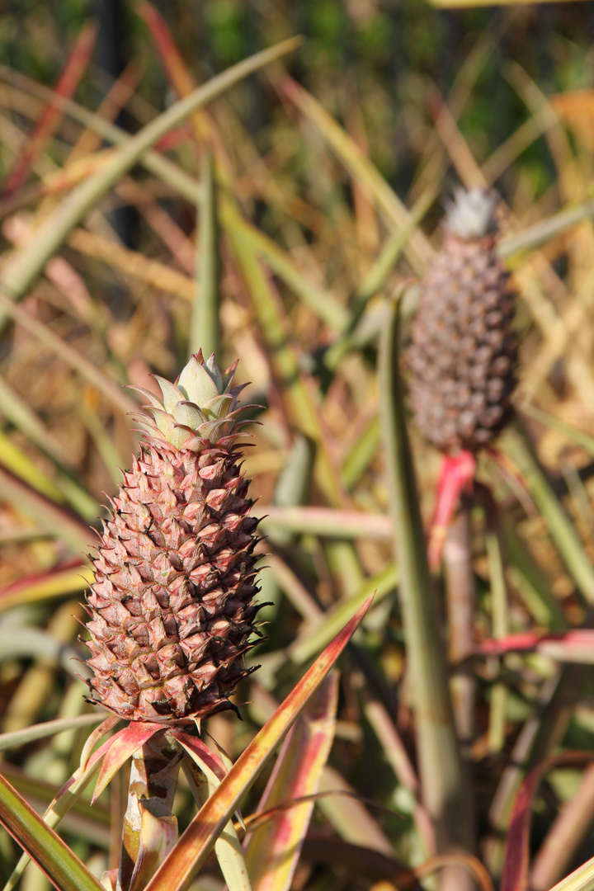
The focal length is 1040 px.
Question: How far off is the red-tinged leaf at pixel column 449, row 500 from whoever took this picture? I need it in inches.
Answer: 27.1 in.

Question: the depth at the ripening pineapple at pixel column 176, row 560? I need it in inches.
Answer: 17.5 in.

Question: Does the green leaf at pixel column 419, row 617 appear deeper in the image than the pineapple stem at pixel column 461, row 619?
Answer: No.

